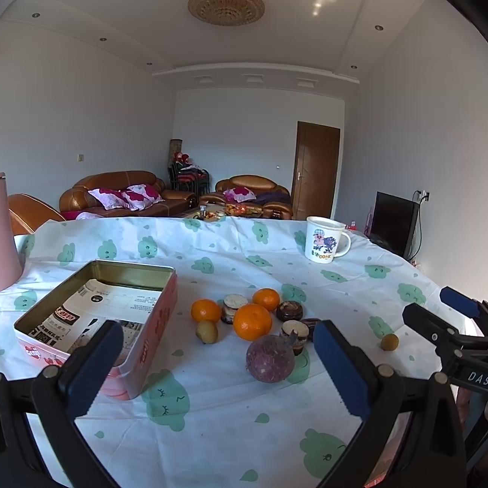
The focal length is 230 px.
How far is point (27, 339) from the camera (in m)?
0.157
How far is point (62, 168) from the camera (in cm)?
215.5
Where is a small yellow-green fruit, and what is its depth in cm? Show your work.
Pixel: (207, 331)
Endpoints: (207, 320), (207, 344)
Apparent span = 344 − 320 = 24 px
Real span ≈ 2.7 cm
Distance from the camera = focal length × real span / apparent span = 230 × 2.7 / 24 = 25.9 cm
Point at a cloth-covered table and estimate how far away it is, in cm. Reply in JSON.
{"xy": [224, 432], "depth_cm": 15.0}
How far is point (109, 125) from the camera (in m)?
2.698
